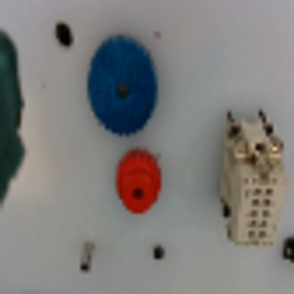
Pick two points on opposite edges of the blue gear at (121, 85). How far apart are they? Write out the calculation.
Physical size ≈ 8.1 cm
Endpoints: (89, 85), (155, 85)
Size in the image = 155 - 89 = 66 px
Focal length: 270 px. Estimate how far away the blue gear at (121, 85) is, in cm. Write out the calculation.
Depth = focal length × physical size / size in the image = 270 × 8.1 / 66 = 33.1 cm
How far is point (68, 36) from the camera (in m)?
0.315
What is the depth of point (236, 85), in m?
0.323
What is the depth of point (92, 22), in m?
0.305
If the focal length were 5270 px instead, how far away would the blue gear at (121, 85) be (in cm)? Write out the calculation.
Depth = focal length × physical size / size in the image = 5270 × 8.1 / 66 = 646.8 cm
